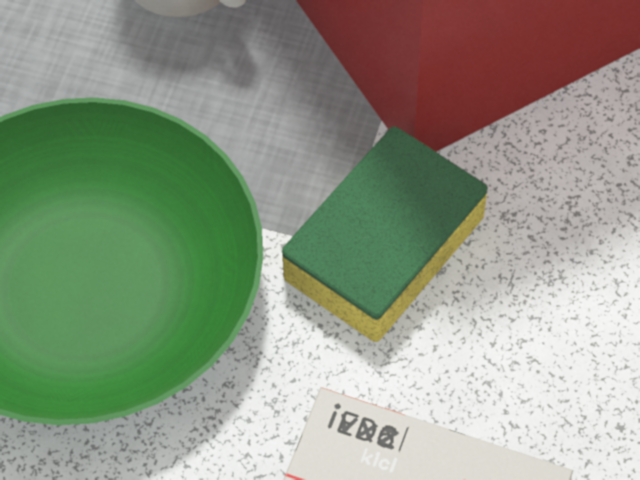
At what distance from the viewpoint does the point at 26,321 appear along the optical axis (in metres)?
0.972

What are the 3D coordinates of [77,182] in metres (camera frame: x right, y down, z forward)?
(-0.132, -0.031, 1.008)

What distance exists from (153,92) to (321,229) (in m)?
0.148

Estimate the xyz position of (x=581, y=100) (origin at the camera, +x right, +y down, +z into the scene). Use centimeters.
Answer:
(14.7, -7.9, 104.2)

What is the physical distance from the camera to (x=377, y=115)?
1.038 meters

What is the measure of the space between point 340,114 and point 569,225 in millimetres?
143

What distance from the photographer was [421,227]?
965 millimetres

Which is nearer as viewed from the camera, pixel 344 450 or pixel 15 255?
pixel 344 450

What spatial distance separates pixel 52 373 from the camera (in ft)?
3.138

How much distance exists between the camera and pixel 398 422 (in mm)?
878

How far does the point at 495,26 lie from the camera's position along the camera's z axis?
949mm

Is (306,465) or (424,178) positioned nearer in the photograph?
(306,465)

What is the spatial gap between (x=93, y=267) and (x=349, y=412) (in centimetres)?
18.5

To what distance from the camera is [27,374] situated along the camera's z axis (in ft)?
3.127

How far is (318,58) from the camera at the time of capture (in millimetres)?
1057

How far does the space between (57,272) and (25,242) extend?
26 millimetres

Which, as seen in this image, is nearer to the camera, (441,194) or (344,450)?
(344,450)
